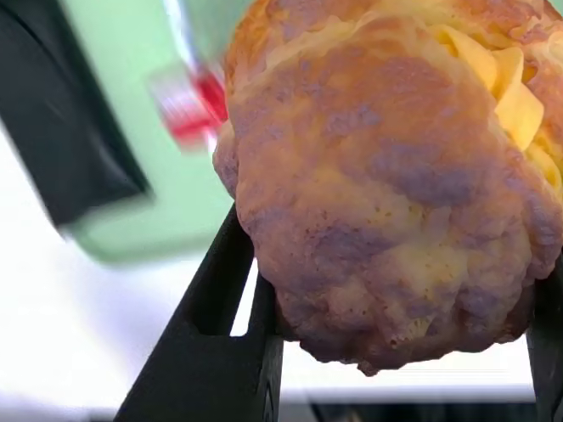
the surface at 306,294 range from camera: 3.5 inches
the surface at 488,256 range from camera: 3.3 inches
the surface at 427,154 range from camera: 3.0 inches
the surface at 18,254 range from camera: 20.1 inches
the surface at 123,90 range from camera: 14.5 inches
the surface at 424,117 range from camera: 3.1 inches
